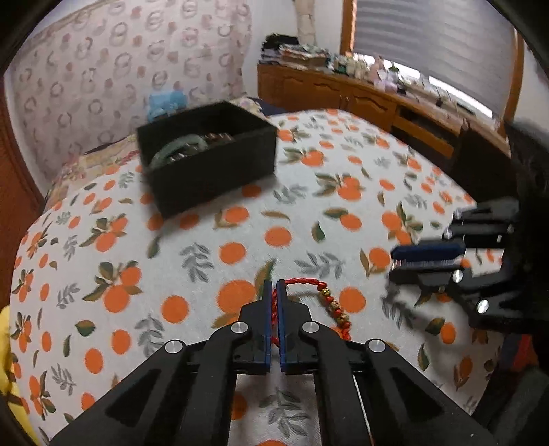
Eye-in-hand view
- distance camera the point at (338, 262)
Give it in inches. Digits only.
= 6.3
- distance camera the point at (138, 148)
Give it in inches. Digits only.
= 6.6
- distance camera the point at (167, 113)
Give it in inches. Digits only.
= 56.1
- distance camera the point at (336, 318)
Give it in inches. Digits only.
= 5.1
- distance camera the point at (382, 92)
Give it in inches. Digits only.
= 37.4
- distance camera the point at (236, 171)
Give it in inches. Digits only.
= 7.5
